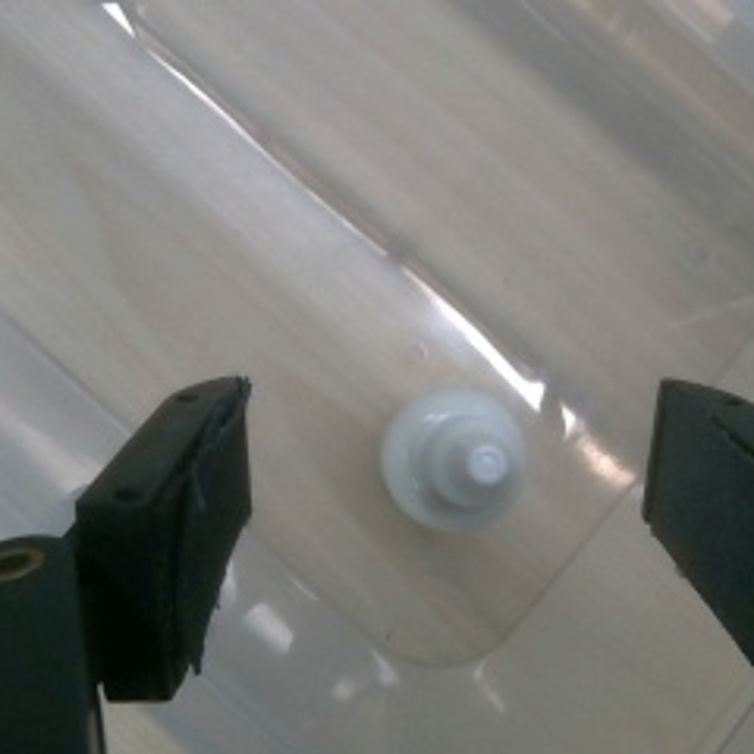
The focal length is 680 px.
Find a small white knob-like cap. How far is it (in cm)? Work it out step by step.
Pixel: (453, 447)
Endpoints: (381, 460), (523, 460)
Apparent span = 523 - 381 = 142 px
True span ~ 4.1 cm
Depth = focal length * true span / apparent span = 680 * 4.1 / 142 = 19.6 cm
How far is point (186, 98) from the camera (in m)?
0.199
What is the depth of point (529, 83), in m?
0.205
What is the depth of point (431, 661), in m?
0.192
